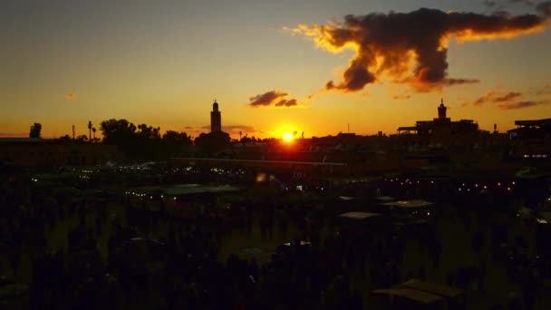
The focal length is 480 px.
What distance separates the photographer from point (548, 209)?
14.0 metres

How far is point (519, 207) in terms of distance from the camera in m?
17.8

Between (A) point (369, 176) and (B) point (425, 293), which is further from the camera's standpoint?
(A) point (369, 176)

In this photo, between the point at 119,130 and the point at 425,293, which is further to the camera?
the point at 119,130

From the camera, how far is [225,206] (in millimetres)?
18391

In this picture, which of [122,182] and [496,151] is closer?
[122,182]

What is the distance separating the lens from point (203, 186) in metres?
20.1

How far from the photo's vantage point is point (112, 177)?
2827 cm

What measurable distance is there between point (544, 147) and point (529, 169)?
923 cm

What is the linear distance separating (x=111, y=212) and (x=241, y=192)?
5.58 m

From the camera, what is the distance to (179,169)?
3447 centimetres

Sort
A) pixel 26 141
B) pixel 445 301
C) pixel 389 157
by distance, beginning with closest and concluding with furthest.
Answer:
pixel 445 301
pixel 389 157
pixel 26 141

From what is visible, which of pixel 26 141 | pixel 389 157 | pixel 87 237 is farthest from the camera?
pixel 26 141

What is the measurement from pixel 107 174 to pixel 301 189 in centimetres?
1280

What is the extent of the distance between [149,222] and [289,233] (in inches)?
183

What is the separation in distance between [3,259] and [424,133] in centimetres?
4268

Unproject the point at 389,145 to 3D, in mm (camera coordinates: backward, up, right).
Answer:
(-51375, 1028, 12293)

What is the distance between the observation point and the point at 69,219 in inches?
711

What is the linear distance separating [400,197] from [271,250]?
11.2m

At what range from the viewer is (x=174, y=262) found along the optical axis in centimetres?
995

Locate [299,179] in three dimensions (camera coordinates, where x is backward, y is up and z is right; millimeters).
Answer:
(-27203, -1426, 1374)

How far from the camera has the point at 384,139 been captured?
64.1m

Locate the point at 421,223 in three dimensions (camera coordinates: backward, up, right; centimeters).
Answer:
(-1324, -191, 408)
